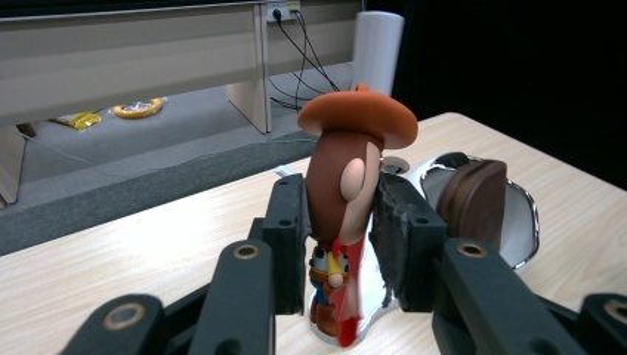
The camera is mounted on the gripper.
**Question:** Is point (87, 79) or is point (408, 136) the farther one from the camera?
**Answer:** Point (87, 79)

**Question:** Is point (101, 139) or is point (127, 249) the farther one from the camera?
**Answer:** Point (101, 139)

**Question:** Is point (265, 147) or is point (258, 37) the farther one from the camera?
**Answer:** Point (265, 147)

